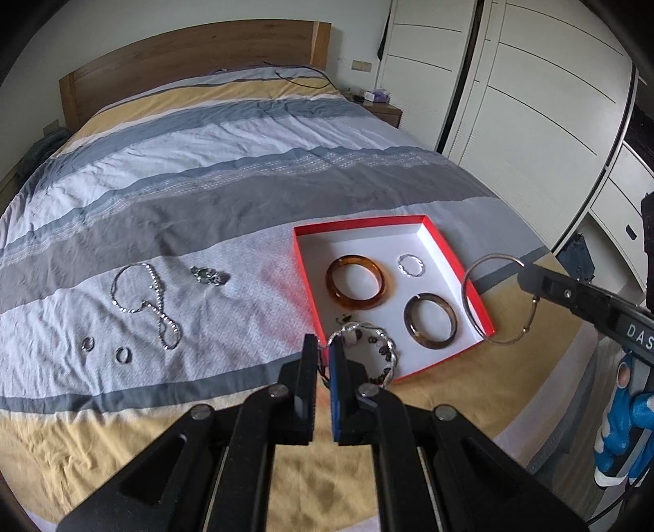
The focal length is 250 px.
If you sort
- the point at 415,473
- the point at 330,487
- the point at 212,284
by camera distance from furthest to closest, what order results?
the point at 212,284, the point at 330,487, the point at 415,473

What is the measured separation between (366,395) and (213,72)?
171.1 cm

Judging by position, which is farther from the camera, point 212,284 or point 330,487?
point 212,284

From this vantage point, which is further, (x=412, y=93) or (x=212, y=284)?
(x=412, y=93)

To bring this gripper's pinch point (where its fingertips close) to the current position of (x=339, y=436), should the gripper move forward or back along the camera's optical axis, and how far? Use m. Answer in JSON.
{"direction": "back", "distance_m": 0.066}

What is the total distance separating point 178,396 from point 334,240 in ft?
0.890

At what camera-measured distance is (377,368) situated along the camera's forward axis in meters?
0.247

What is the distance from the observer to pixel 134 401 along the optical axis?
0.178 metres

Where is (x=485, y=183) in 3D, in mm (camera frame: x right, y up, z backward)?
(882, 504, -1094)

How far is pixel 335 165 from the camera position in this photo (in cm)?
48.7

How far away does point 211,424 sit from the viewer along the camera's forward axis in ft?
0.198

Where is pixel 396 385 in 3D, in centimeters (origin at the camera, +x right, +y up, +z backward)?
(7.4, -11.2, -23.2)

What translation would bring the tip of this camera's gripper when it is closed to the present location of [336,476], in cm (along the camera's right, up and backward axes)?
(1.1, -14.5, -4.3)

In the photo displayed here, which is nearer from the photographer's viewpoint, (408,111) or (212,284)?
(212,284)

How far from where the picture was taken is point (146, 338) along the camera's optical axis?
0.226 m

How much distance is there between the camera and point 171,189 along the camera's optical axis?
0.395 metres

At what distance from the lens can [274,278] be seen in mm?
300

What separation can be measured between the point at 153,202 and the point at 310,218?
0.960 ft

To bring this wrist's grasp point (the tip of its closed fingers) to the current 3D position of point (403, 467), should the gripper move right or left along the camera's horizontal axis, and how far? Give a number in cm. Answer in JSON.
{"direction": "right", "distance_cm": 2.0}

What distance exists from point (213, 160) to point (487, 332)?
1.972 feet

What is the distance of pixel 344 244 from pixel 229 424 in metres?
0.299

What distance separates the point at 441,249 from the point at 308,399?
319mm

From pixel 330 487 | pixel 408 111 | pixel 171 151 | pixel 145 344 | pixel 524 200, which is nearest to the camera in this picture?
pixel 330 487

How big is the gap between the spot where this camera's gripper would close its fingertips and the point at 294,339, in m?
0.135

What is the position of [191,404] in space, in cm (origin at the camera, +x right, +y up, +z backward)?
(-12.8, -12.4, -19.6)

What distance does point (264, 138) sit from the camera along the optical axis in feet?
1.872

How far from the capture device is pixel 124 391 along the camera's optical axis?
181 millimetres
